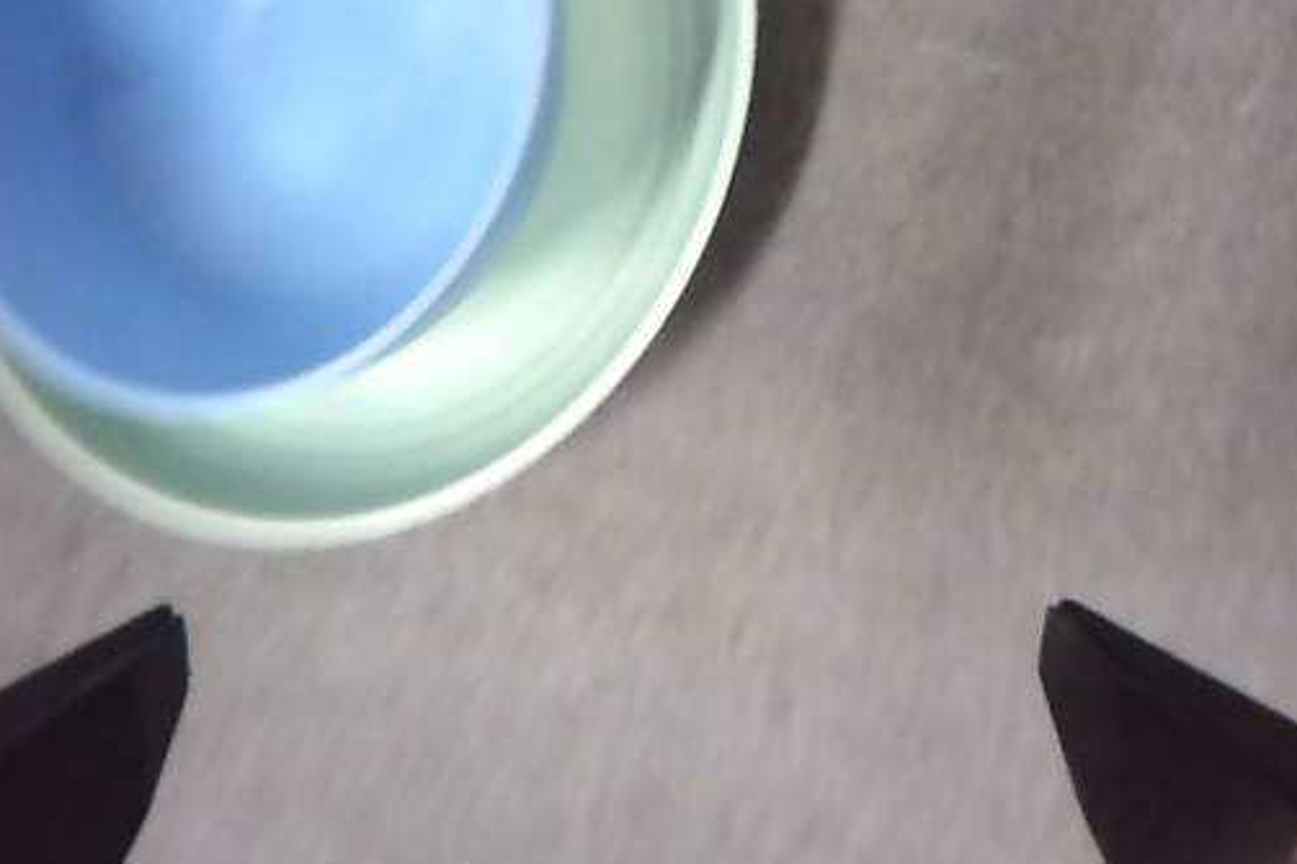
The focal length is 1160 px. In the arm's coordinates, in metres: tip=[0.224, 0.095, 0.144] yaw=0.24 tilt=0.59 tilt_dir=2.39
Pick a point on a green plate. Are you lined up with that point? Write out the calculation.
Green plate: pixel (568, 300)
Where the gripper would land: (816, 573)
Error right in the image ≈ -0.053 m
Error up in the image ≈ 0.058 m
Image right, in the arm's axes = (cos(yaw), sin(yaw)) = (cos(0.24), sin(0.24)) = (0.971, 0.238)
Image up, in the arm's axes = (-sin(yaw), cos(yaw)) = (-0.238, 0.971)
Move = error right · image right + error up · image up = -0.053 · (0.971, 0.238) + 0.058 · (-0.238, 0.971) = (-0.065, 0.044) m
New position = tip + move = (0.224, 0.095) + (-0.065, 0.044) = (0.159, 0.139) m
Length of the move = √((-0.065)² + 0.044²) = 0.078 m
Lined up (within 0.02 m)? 0.078 ≥ 0.02, so no
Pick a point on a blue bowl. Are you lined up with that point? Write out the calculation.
Blue bowl: pixel (235, 29)
Where the gripper would land: (816, 573)
Error right in the image ≈ -0.134 m
Error up in the image ≈ 0.124 m
Image right, in the arm's axes = (cos(yaw), sin(yaw)) = (cos(0.24), sin(0.24)) = (0.971, 0.238)
Image up, in the arm's axes = (-sin(yaw), cos(yaw)) = (-0.238, 0.971)
Move = error right · image right + error up · image up = -0.134 · (0.971, 0.238) + 0.124 · (-0.238, 0.971) = (-0.160, 0.089) m
New position = tip + move = (0.224, 0.095) + (-0.160, 0.089) = (0.064, 0.184) m
Length of the move = √((-0.160)² + 0.089²) = 0.183 m
Lined up (within 0.02 m)? 0.183 ≥ 0.02, so no
